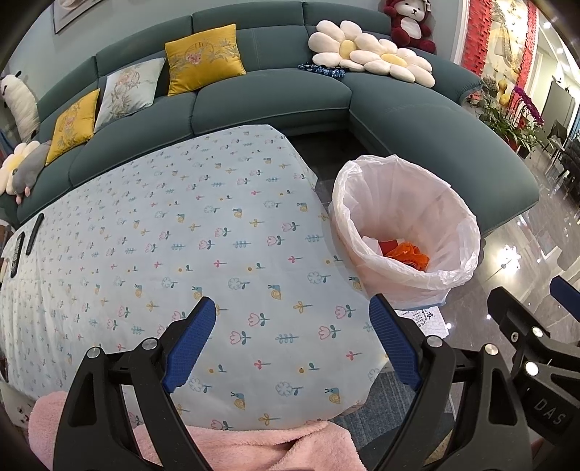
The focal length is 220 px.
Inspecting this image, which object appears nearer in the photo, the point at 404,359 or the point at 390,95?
the point at 404,359

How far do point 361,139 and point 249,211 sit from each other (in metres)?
0.764

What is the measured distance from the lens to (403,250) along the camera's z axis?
0.408 m

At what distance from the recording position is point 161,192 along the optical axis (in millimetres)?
370

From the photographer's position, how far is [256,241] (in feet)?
0.976

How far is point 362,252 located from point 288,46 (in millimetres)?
1365

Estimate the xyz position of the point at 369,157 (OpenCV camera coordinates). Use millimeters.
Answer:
(138, -136, 356)

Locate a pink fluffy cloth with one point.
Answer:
[236,445]

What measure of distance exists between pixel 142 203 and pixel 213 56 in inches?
38.48

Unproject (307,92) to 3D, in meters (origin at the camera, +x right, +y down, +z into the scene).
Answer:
(0.070, -0.600, 0.798)

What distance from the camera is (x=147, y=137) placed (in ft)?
2.337

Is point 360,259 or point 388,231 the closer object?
point 360,259

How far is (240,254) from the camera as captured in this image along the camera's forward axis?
0.286m

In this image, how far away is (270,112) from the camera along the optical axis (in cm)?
79.3

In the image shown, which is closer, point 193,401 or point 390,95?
point 193,401

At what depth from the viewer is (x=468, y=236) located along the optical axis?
0.875 feet

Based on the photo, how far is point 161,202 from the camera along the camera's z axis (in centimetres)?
35.2

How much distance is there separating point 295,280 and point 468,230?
0.932 feet
